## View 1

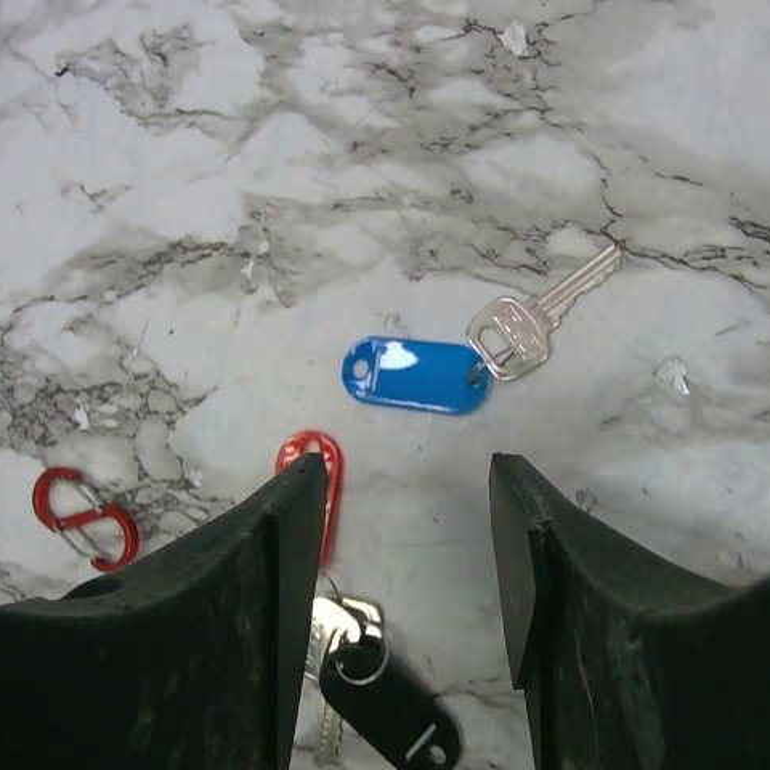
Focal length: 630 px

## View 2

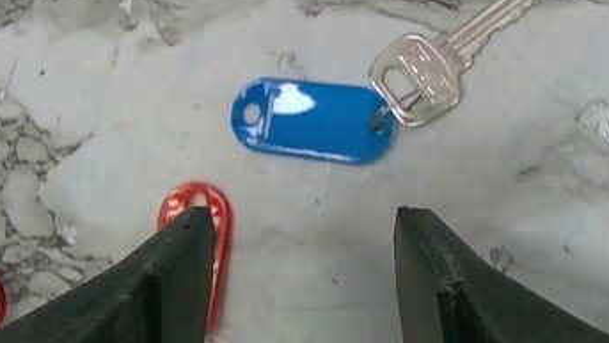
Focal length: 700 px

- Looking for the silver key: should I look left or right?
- Right.
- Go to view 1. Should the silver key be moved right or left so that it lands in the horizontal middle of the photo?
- Left.
